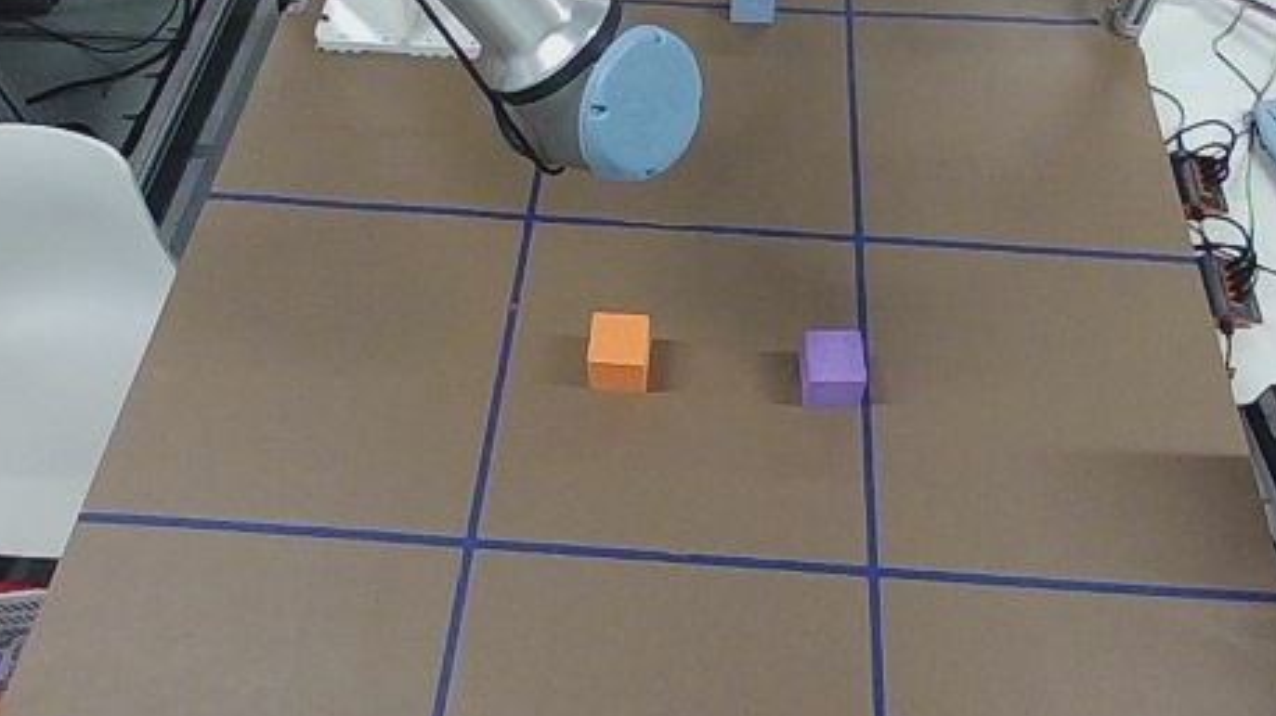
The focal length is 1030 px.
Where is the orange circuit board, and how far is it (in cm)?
(1230, 279), 127.6 cm
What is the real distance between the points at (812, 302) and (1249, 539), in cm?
49.8
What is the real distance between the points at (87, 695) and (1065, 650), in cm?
90.0
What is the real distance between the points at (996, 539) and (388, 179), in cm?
81.2
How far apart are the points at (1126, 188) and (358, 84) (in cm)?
99.8
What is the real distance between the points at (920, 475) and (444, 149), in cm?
69.9
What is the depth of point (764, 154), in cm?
130.7
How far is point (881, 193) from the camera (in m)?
1.27
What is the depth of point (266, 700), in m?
0.93
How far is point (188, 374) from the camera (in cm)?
112.2
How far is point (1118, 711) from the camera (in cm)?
92.9
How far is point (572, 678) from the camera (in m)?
0.95
